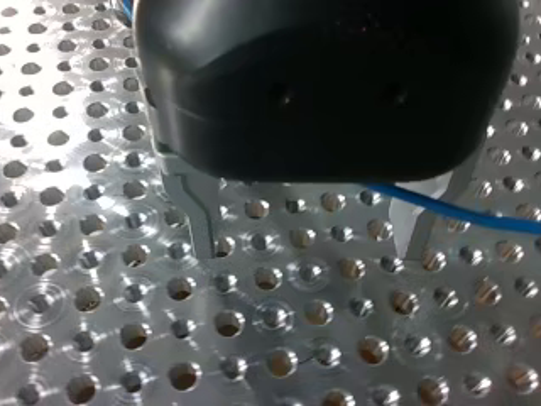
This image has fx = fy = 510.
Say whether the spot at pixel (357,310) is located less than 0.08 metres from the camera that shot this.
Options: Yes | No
No

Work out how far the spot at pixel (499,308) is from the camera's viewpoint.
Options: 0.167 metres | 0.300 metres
0.167 metres

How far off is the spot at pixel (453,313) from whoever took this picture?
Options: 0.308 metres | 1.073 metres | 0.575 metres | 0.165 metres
0.165 metres

